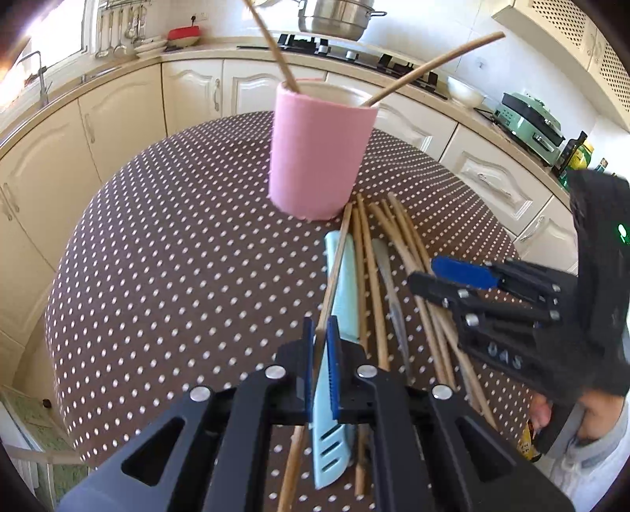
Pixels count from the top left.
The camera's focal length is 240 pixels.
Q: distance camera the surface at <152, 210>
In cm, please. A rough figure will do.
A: 19
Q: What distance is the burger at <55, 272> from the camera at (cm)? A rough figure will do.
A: no burger visible
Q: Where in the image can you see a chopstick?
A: <335, 268>
